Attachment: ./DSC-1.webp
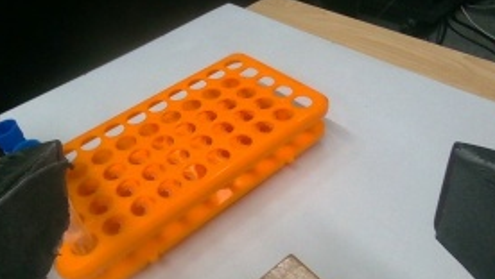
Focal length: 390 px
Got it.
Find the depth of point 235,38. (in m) 0.522 metres
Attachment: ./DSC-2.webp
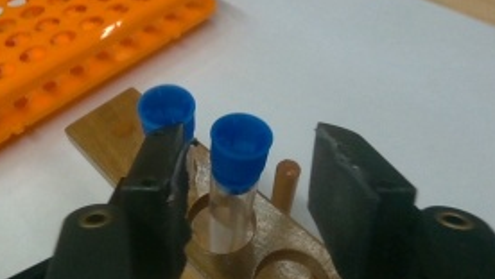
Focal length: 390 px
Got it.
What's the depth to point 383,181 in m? 0.075 metres
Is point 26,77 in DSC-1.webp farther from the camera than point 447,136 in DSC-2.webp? yep
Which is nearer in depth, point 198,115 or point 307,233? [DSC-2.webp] point 307,233
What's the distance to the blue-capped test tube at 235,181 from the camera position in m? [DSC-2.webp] 0.106 metres
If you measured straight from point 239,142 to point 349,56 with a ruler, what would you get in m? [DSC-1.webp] 0.219 metres
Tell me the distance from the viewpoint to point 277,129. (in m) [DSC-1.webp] 0.311 metres
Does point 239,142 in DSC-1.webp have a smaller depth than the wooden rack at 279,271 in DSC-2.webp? nope
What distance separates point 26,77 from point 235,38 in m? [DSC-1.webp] 0.776 metres
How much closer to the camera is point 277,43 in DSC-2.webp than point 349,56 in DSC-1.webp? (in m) 0.143 metres
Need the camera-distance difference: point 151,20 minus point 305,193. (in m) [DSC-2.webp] 0.040 metres
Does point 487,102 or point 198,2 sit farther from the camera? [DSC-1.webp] point 198,2
